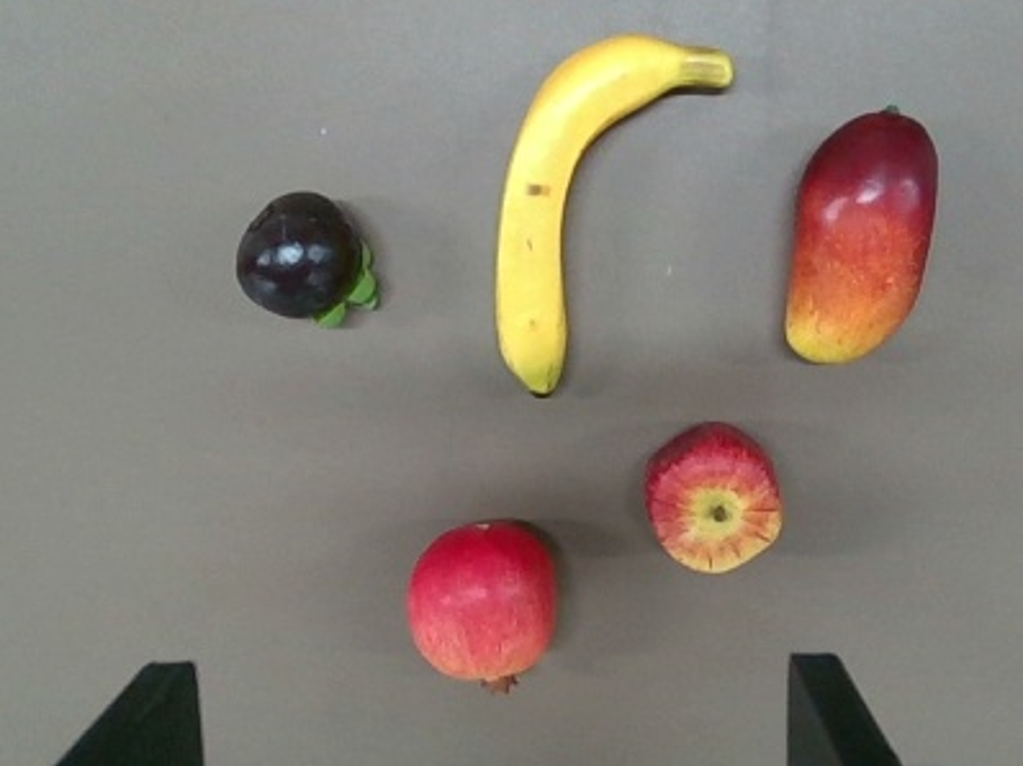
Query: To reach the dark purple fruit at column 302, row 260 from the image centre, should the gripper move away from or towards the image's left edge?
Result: Towards.
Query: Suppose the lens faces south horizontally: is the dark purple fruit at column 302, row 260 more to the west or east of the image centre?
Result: East.
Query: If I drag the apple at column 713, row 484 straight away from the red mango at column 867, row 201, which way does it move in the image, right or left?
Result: Left.
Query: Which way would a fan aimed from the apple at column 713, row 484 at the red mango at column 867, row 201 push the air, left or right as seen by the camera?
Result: Right.
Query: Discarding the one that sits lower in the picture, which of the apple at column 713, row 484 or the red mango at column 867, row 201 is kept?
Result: The red mango.
